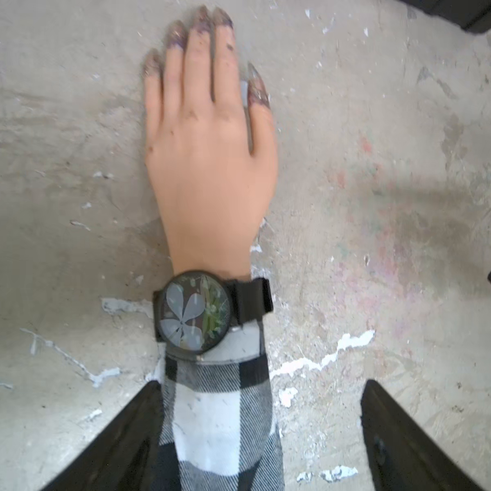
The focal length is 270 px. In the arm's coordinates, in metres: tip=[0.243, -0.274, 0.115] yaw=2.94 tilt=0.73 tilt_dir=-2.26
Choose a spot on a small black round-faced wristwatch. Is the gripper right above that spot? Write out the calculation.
Small black round-faced wristwatch: at (194, 316)
Spot straight below the gripper: (224, 359)
Offset right in the image ≈ -0.018 m
Offset up in the image ≈ 0.022 m
Image right, in the arm's axes = (cos(yaw), sin(yaw)) = (cos(2.94), sin(2.94)) = (-0.980, 0.200)
Image up, in the arm's axes = (-sin(yaw), cos(yaw)) = (-0.200, -0.980)
Move = offset right * image right + offset up * image up = -0.018 * (-0.980, 0.200) + 0.022 * (-0.200, -0.980) = (0.013, -0.025) m
Goal = tip + move = (0.243, -0.274) + (0.013, -0.025) = (0.256, -0.299) m
Distance to move = sqrt(0.013^2 + (-0.025)^2) = 0.028 m
Lined up (within 0.02 m)? 0.028 >= 0.02, so no
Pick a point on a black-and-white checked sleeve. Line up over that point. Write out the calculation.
Black-and-white checked sleeve: at (220, 407)
Spot straight below the gripper: (224, 359)
Offset right in the image ≈ -0.001 m
Offset up in the image ≈ -0.024 m
Image right, in the arm's axes = (cos(yaw), sin(yaw)) = (cos(2.94), sin(2.94)) = (-0.980, 0.200)
Image up, in the arm's axes = (-sin(yaw), cos(yaw)) = (-0.200, -0.980)
Move = offset right * image right + offset up * image up = -0.001 * (-0.980, 0.200) + (-0.024) * (-0.200, -0.980) = (0.006, 0.023) m
Goal = tip + move = (0.243, -0.274) + (0.006, 0.023) = (0.249, -0.251) m
Distance to move = sqrt(0.006^2 + 0.023^2) = 0.024 m
Lined up to begin with (within 0.02 m)? 0.024 >= 0.02, so no
